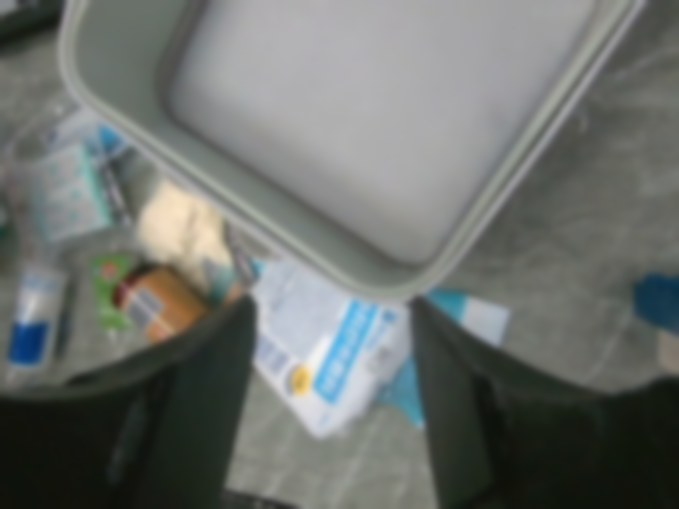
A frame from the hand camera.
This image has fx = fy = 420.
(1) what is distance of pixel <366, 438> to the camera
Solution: 29.1 cm
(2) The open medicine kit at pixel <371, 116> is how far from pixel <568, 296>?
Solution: 16.6 cm
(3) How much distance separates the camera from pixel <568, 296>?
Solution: 25.1 cm
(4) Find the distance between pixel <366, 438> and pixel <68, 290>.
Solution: 27.8 cm
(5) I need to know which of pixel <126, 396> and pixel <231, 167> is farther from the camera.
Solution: pixel <231, 167>
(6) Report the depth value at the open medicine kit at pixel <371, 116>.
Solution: 26.9 cm
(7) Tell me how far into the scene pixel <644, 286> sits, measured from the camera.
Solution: 22.9 cm
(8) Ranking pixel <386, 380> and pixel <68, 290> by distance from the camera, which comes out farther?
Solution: pixel <68, 290>
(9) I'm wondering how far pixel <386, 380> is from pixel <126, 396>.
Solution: 20.5 cm
